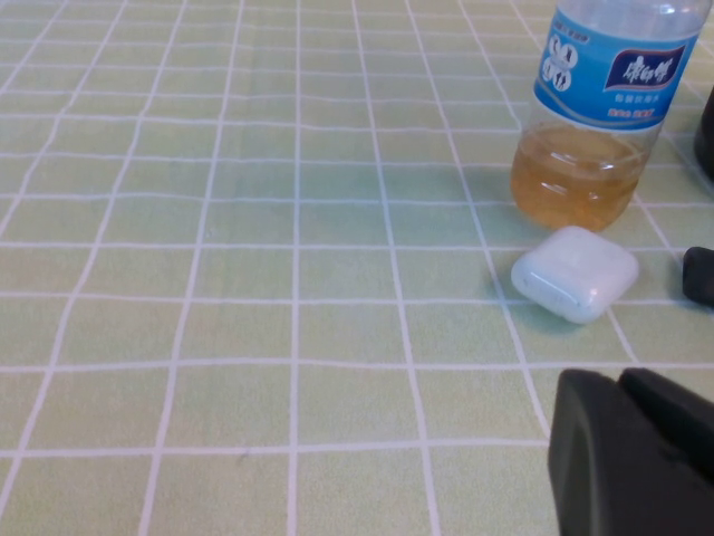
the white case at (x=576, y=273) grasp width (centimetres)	4
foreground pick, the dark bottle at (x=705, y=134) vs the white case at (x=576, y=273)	white case
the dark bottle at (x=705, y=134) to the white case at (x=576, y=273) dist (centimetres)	18
